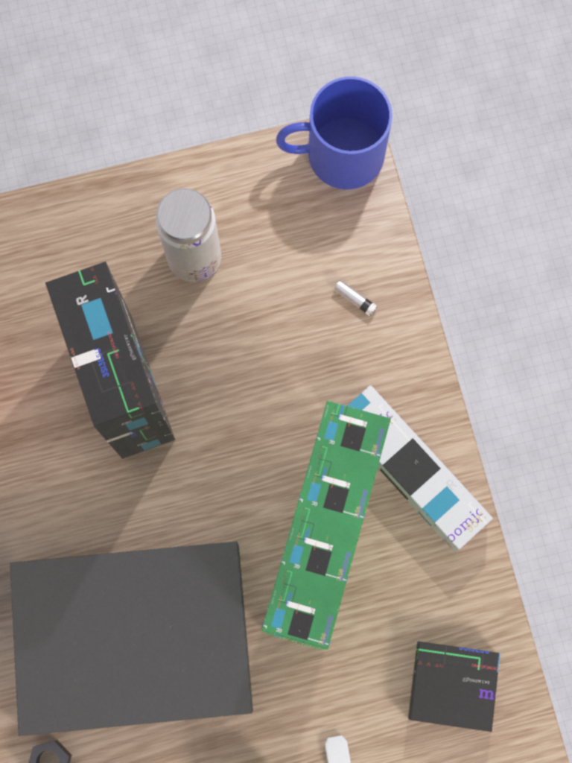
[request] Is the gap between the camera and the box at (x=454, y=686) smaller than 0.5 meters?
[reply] No
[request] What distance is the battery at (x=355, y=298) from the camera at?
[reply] About 1.42 meters
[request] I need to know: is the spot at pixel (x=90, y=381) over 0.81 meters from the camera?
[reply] Yes
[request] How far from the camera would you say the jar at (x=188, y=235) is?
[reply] About 1.29 meters
